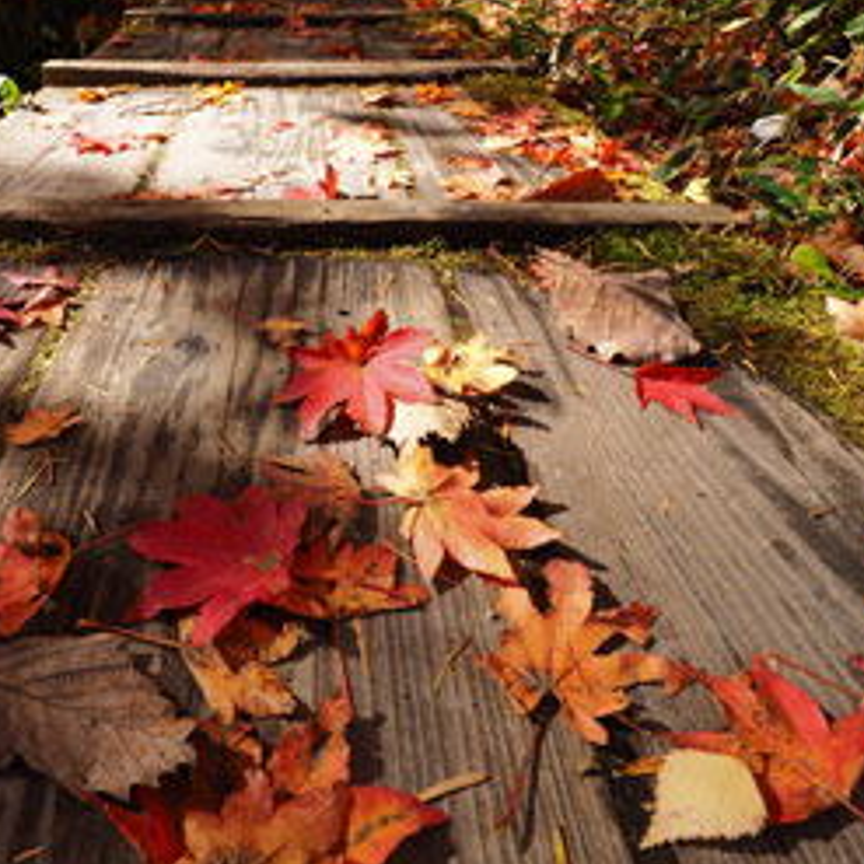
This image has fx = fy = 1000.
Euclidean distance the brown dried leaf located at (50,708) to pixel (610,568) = 21cm.
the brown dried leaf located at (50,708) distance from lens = 32cm.
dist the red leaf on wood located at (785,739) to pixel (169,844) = 20cm.
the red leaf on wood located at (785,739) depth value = 32cm.
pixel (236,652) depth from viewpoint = 35cm.
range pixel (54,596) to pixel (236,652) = 7cm.
